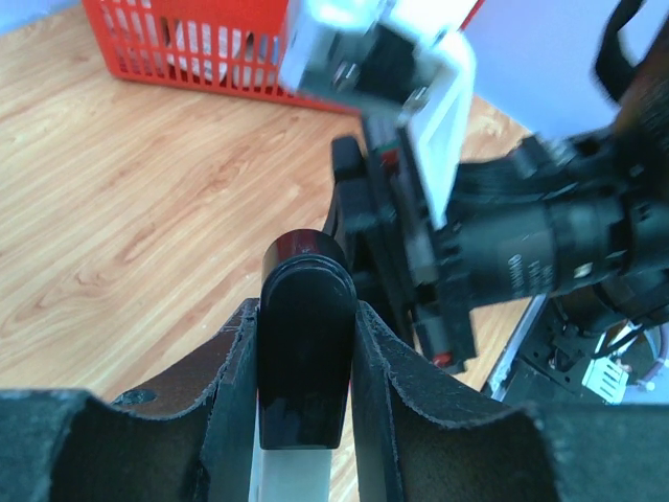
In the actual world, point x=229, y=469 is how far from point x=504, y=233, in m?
0.118 meters
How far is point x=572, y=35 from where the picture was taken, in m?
0.635 meters
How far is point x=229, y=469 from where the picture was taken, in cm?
8.0 centimeters
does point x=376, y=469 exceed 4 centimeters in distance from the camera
yes
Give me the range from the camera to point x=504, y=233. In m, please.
0.157 meters
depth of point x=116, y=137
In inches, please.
20.1 inches
